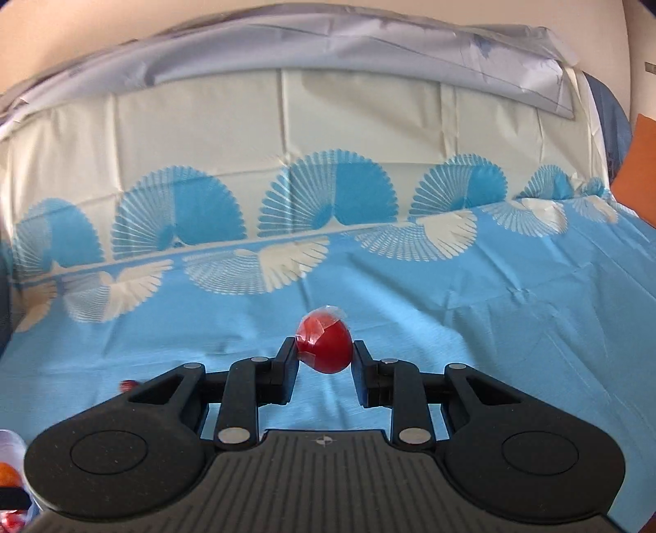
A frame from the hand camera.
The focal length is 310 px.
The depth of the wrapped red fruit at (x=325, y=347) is 130mm.
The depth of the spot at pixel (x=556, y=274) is 417mm.
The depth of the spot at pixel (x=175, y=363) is 343mm.
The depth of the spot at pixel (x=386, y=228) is 564mm.
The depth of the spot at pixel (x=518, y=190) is 610mm.
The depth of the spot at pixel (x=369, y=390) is 95mm.
